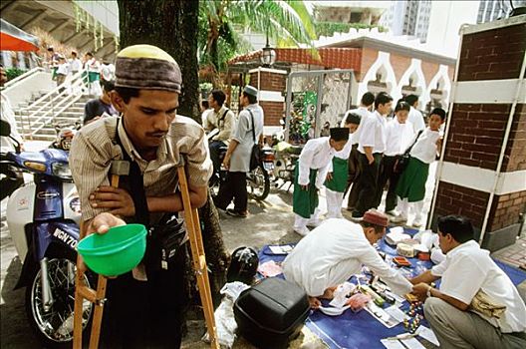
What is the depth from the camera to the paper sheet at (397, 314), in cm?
300.2
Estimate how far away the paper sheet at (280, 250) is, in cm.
414.8
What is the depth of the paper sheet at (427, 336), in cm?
277.3
